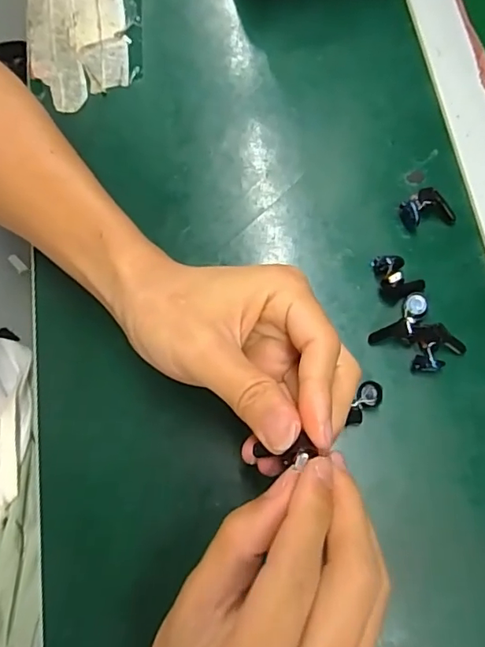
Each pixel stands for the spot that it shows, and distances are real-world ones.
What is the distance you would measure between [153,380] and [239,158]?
0.166 meters

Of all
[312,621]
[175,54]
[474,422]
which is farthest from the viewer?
[175,54]

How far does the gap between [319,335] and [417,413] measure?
0.397 ft

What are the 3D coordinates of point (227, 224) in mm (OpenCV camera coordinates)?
(-7, -67, 351)

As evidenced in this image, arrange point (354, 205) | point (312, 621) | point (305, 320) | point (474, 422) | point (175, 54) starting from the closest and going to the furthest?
1. point (312, 621)
2. point (305, 320)
3. point (474, 422)
4. point (354, 205)
5. point (175, 54)

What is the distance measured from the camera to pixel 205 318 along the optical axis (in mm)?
236

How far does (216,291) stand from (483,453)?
0.186m

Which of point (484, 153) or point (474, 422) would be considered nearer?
point (474, 422)

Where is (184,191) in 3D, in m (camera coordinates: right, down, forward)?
(-0.038, -0.092, 0.364)

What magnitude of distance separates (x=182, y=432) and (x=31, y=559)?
8.09 inches

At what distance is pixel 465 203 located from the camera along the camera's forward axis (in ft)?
1.139

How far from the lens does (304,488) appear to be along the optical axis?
192mm

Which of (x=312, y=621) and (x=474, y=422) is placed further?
(x=474, y=422)

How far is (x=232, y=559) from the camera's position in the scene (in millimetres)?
194

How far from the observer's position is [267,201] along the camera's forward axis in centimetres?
35.6

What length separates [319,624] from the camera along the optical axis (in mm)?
167

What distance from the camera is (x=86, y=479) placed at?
1.048 ft

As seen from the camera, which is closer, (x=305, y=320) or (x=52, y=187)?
(x=305, y=320)

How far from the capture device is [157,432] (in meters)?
0.326

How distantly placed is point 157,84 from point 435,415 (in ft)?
1.011

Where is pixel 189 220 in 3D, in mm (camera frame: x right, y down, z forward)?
(-33, -70, 354)

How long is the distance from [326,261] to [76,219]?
0.504 feet

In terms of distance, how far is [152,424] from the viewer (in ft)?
1.074
